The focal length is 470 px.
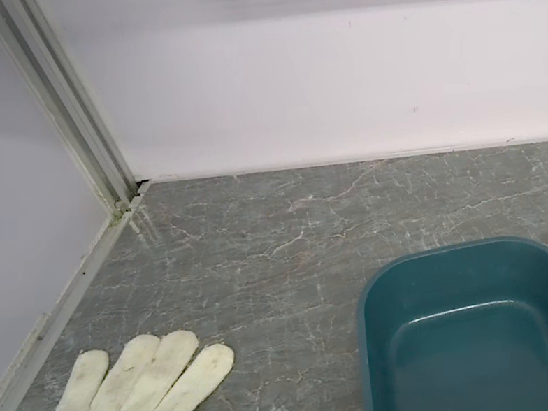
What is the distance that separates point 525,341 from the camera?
33.7 cm

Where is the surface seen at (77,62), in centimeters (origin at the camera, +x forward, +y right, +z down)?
(65.4, -20.9, -15.2)

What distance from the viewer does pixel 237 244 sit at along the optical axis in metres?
0.55

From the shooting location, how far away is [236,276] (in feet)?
1.68

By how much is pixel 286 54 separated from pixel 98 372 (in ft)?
1.19

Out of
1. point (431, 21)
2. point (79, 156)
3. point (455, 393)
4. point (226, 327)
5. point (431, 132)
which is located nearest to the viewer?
point (455, 393)

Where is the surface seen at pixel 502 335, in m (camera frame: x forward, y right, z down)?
(0.349, 0.183, 0.100)

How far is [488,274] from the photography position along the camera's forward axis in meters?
0.36

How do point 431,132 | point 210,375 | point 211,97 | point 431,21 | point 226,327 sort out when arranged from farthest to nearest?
point 211,97, point 431,132, point 431,21, point 226,327, point 210,375

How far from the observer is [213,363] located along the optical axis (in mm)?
429

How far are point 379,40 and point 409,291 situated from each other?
305 mm

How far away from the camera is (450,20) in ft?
1.71

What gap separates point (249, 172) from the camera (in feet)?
2.19

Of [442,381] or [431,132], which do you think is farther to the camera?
[431,132]

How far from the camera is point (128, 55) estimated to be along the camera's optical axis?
635mm

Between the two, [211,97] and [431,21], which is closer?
[431,21]

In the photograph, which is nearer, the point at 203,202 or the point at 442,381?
the point at 442,381

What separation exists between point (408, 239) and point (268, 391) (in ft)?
0.63

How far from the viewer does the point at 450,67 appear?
548 millimetres

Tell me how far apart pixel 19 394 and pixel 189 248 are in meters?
0.18

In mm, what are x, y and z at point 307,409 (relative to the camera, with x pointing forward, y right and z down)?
(371, 27, 148)

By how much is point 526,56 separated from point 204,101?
1.311 feet

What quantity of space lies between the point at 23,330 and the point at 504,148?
559 mm
